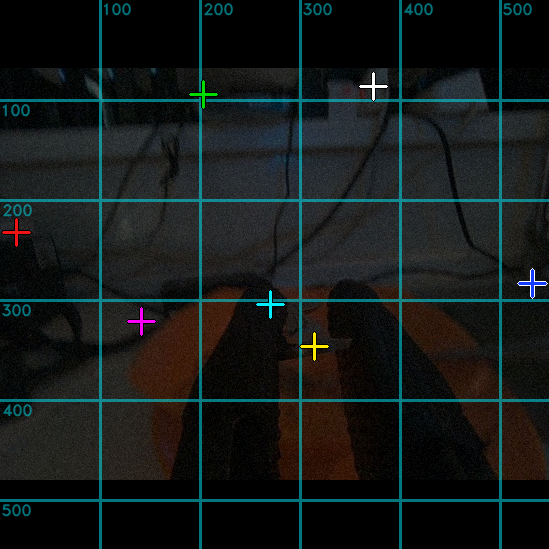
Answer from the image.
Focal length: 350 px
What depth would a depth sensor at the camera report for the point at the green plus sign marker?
46.4 cm
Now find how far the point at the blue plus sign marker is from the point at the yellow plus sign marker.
56.4 cm
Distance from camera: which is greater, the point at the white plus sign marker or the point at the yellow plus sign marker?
The point at the white plus sign marker
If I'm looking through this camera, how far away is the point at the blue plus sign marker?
50.7 cm
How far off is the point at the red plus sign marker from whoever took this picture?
41.2 cm
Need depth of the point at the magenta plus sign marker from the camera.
42.2 cm
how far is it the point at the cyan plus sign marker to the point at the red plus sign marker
45.5 cm
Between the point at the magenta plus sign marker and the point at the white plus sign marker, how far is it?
44.4 cm
